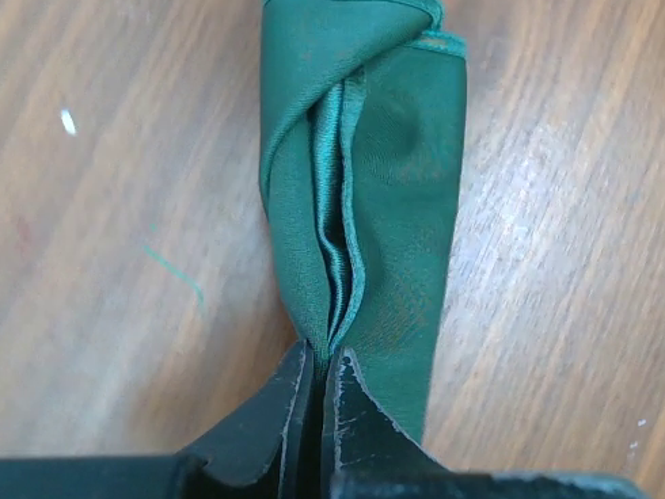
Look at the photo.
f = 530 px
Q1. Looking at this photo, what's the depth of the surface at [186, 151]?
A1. 20.2 centimetres

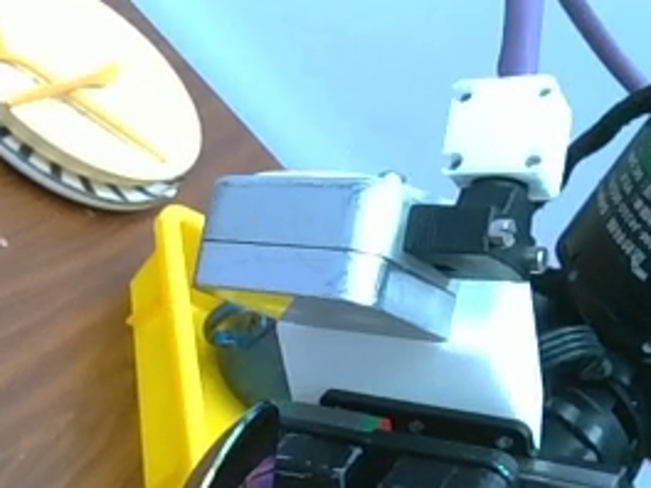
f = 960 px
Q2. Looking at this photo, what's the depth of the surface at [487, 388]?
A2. 20.0 centimetres

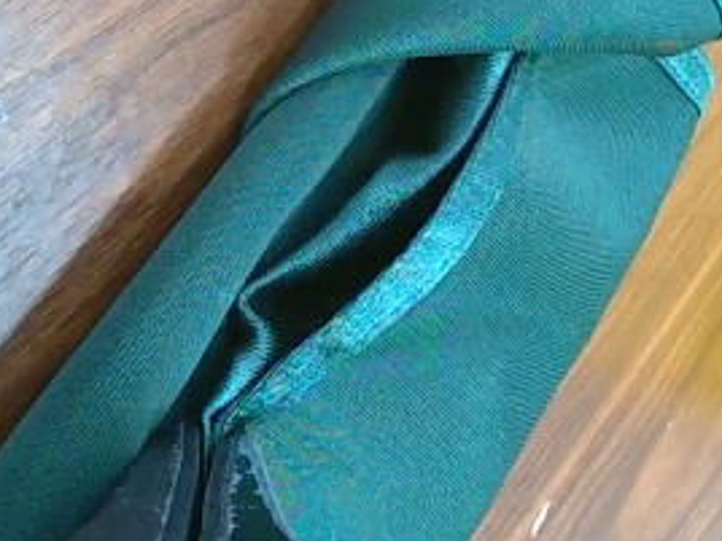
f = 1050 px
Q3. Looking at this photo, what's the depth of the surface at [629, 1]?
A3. 16.7 centimetres

